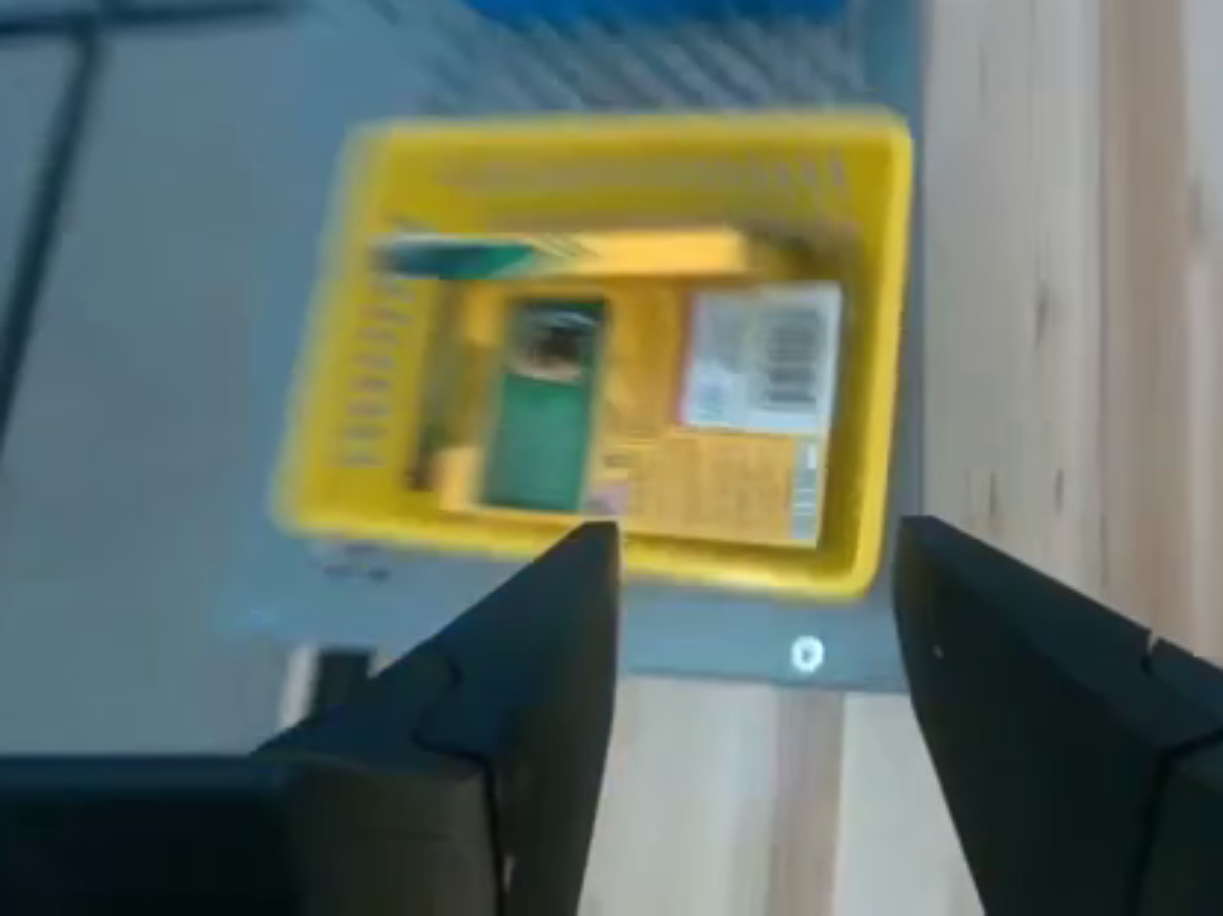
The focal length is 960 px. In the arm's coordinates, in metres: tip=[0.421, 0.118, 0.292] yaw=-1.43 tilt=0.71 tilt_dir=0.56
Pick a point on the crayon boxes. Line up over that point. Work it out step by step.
Crayon boxes: pixel (614, 410)
Where the gripper would land: (958, 642)
Gap right in the image: about -0.074 m
Gap up in the image: about 0.058 m
Image right, in the arm's axes = (cos(yaw), sin(yaw)) = (cos(-1.43), sin(-1.43)) = (0.140, -0.990)
Image up, in the arm's axes = (-sin(yaw), cos(yaw)) = (0.990, 0.140)
Move = gap right * image right + gap up * image up = -0.074 * (0.140, -0.990) + 0.058 * (0.990, 0.140) = (0.047, 0.081) m
Target = tip + move = (0.421, 0.118) + (0.047, 0.081) = (0.468, 0.199) m
Distance to move = sqrt(0.047^2 + 0.081^2) = 0.094 m
Already lined up (within 0.02 m)? 0.094 >= 0.02, so no
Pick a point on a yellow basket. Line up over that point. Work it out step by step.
Yellow basket: pixel (369, 360)
Where the gripper would land: (958, 642)
Gap right in the image: about -0.137 m
Gap up in the image: about 0.072 m
Image right, in the arm's axes = (cos(yaw), sin(yaw)) = (cos(-1.43), sin(-1.43)) = (0.140, -0.990)
Image up, in the arm's axes = (-sin(yaw), cos(yaw)) = (0.990, 0.140)
Move = gap right * image right + gap up * image up = -0.137 * (0.140, -0.990) + 0.072 * (0.990, 0.140) = (0.052, 0.146) m
Target = tip + move = (0.421, 0.118) + (0.052, 0.146) = (0.473, 0.264) m
Distance to move = sqrt(0.052^2 + 0.146^2) = 0.155 m
Already lined up (within 0.02 m)? 0.155 >= 0.02, so no
